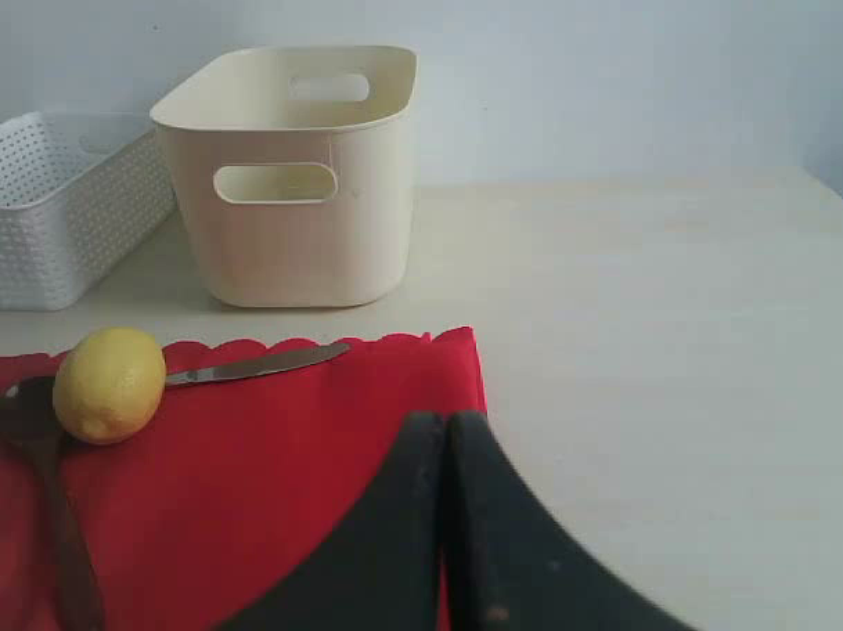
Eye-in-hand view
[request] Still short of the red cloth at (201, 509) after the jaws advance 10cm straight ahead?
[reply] Yes.
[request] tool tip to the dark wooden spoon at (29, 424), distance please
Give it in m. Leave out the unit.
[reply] 0.353
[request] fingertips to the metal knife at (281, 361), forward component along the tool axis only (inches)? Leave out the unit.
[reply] 11.6
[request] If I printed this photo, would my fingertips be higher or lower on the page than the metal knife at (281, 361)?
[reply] Lower.
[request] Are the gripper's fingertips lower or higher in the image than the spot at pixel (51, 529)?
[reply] Higher.
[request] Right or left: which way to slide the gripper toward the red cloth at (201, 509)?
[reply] left
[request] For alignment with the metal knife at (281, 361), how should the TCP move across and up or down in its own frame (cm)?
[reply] 10.1 to the left, then 13.6 down
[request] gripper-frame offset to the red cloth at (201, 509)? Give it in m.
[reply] 0.119 to the left, then 0.158 down, then 0.181 forward
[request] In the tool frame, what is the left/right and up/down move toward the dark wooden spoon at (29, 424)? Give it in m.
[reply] 0.227 to the left, then 0.140 down
